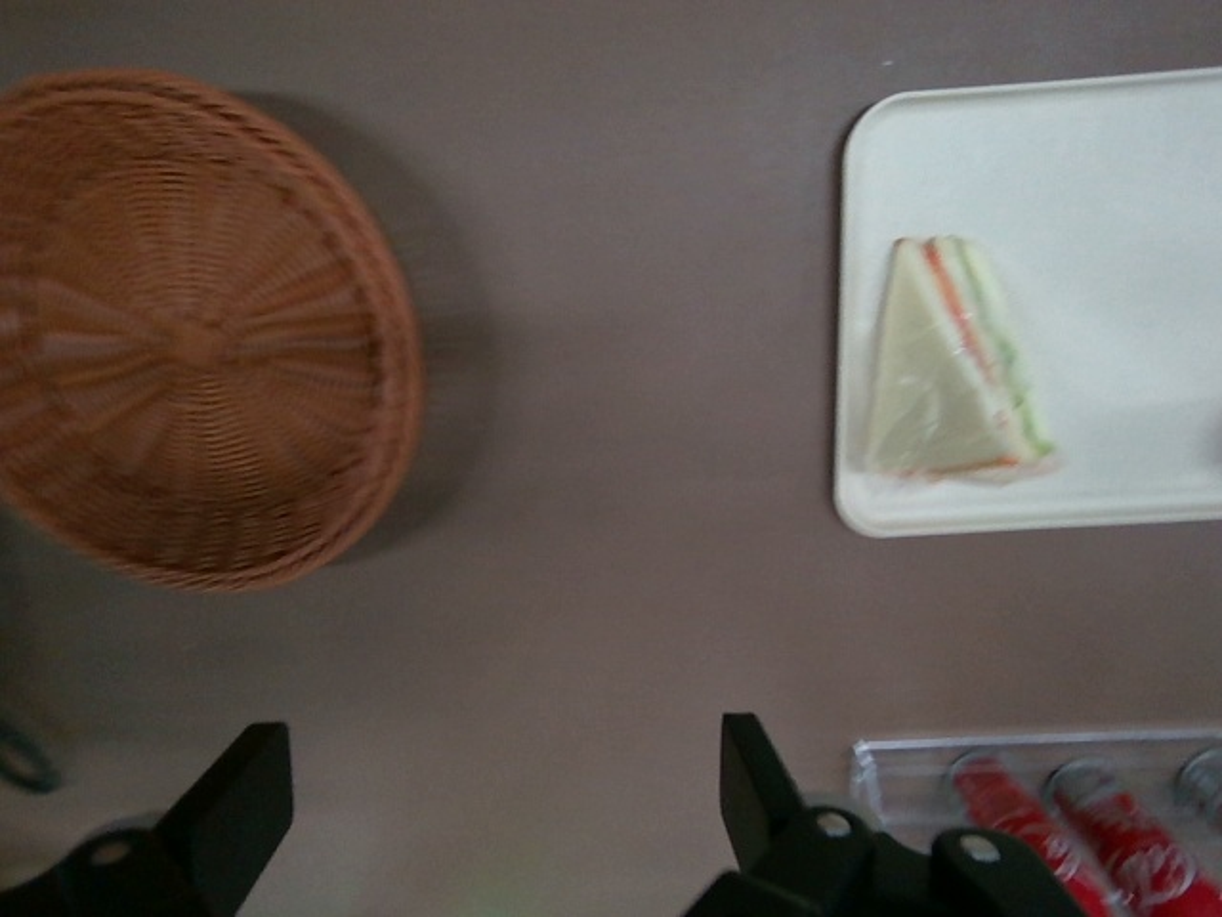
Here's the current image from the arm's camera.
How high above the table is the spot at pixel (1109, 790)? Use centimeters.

2.4 cm

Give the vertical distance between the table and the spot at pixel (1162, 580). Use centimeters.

0.0 cm

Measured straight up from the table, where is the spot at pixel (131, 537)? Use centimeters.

4.0 cm

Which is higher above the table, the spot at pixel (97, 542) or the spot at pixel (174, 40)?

the spot at pixel (97, 542)

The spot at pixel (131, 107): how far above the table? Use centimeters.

4.8 cm

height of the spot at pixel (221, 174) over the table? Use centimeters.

1.6 cm

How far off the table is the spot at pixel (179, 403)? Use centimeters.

1.5 cm

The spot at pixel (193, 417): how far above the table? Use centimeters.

1.5 cm

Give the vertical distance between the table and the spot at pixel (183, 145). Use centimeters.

2.4 cm

